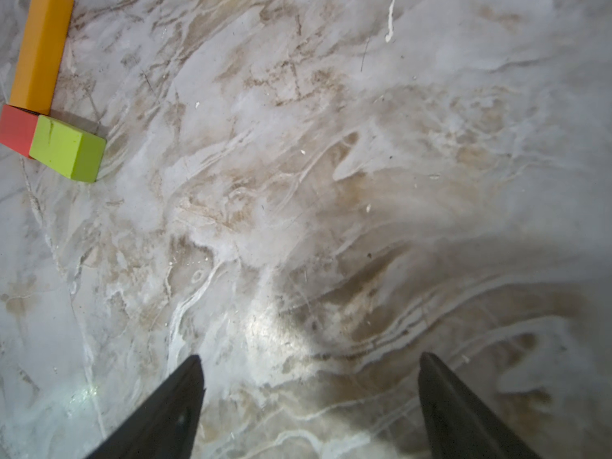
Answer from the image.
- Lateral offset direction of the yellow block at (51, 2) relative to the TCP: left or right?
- Easy: left.
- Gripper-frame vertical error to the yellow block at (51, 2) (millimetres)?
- Shift 129 mm up.
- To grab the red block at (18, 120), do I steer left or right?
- Pretty sure it's left.
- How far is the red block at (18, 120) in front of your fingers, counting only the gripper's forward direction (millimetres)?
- Approximately 155 mm.
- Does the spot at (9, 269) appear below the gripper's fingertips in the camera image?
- No.
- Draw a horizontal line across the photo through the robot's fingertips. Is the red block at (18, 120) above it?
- Yes.
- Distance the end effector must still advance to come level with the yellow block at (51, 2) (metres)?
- Approx. 0.19 m.
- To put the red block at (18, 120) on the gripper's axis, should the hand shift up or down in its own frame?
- The gripper should go up.
